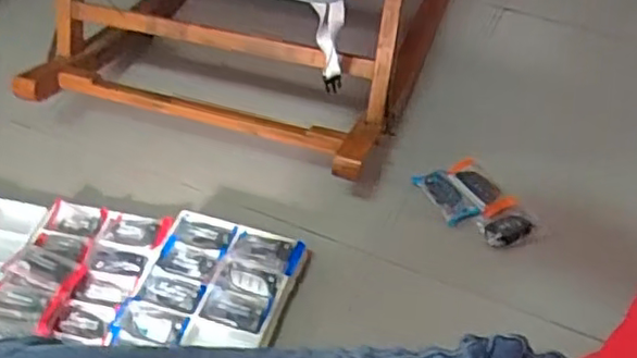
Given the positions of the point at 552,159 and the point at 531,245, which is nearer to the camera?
the point at 531,245

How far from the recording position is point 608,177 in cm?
95.8

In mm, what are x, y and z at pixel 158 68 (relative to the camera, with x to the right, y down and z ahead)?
(-249, -173, 1080)

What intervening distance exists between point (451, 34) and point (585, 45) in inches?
8.90

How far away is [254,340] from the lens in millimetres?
773

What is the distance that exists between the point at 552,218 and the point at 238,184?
436 millimetres

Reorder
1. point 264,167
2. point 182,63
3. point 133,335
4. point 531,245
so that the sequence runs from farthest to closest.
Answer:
1. point 182,63
2. point 264,167
3. point 531,245
4. point 133,335

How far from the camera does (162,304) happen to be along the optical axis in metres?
0.808

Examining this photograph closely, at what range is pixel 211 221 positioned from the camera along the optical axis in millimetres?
871

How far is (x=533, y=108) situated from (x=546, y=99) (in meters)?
0.024

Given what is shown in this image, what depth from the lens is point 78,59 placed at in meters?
1.049

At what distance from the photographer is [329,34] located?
2.603 ft

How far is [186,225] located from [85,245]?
13.1 cm

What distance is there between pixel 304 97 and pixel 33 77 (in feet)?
1.280

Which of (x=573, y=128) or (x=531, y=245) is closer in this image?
(x=531, y=245)

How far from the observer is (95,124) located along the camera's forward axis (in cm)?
104.3

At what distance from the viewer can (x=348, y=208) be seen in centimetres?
93.0

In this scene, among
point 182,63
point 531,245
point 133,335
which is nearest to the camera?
point 133,335

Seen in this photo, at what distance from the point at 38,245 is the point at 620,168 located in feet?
2.623

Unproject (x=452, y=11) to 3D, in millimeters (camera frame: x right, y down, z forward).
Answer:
(220, -275, 1113)

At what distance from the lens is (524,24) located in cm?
109.3

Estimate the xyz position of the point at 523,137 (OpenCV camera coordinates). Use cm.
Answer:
(30.3, -6.1, 99.4)
